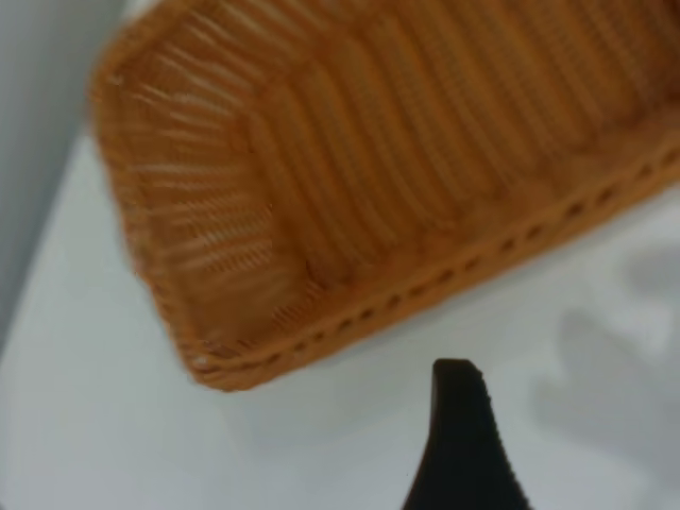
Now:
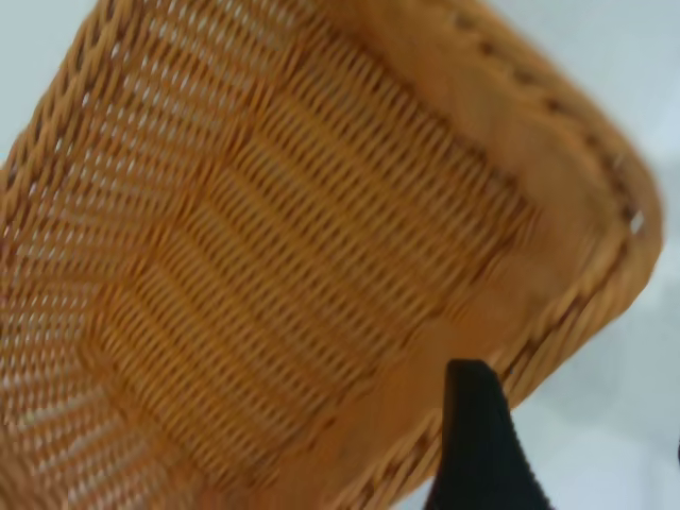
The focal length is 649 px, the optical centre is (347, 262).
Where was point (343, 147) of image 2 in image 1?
out of view
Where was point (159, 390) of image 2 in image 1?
[289, 182]
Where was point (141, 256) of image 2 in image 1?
[310, 58]
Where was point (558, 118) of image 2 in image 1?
out of view
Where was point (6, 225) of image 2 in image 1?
out of view
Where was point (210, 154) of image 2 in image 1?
out of view
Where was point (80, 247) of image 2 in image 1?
[270, 25]
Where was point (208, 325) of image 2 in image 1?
[353, 133]
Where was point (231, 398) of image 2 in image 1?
[354, 202]
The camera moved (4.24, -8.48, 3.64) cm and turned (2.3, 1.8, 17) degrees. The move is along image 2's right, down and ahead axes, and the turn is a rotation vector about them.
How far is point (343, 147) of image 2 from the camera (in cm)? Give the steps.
Match in image 1: out of view, so can't triangulate
Depth ≈ 28.4 cm
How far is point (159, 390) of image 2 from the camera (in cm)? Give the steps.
Match in image 1: (289, 182)
Lens distortion: small
Without the rotation = (289, 182) rotated by (-2.3, -1.8, -17) degrees = (252, 231)
Shift in y = 231 - 390 = -159 px
Pixels from centre = 231 - 262 = -31 px
Depth = (focal length × move down - pixels from centre × move ahead) / shift = (649 × (-8.48) - (-31) × 3.64) / (-159) = (-5503.52 - (-112.84)) / (-159) = -5390.68 / (-159) = 33.9 cm
